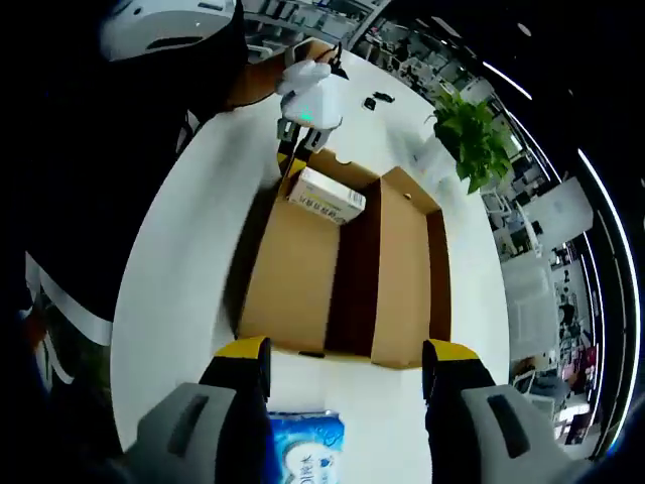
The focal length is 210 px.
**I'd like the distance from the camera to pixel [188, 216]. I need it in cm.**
26.1cm

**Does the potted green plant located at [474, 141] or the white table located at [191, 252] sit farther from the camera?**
the potted green plant

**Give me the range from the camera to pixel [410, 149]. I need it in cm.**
67.7cm

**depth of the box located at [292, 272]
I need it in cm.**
31.2cm

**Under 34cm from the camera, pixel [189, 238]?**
yes

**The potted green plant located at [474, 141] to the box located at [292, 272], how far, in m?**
0.600m

